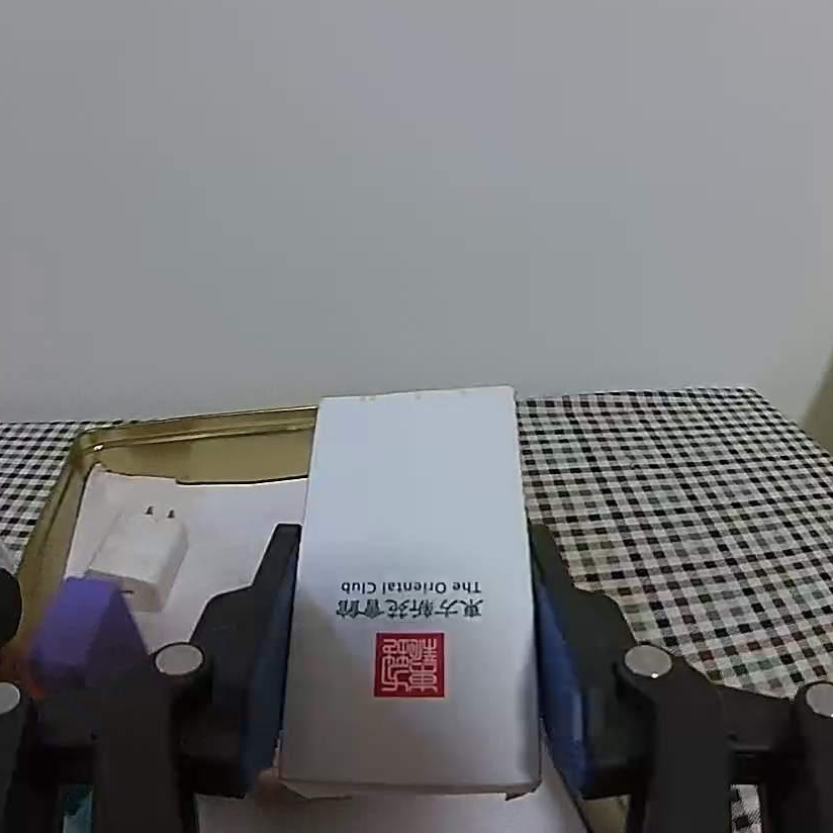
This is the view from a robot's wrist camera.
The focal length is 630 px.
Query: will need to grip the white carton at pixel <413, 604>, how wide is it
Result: 4.1 centimetres.
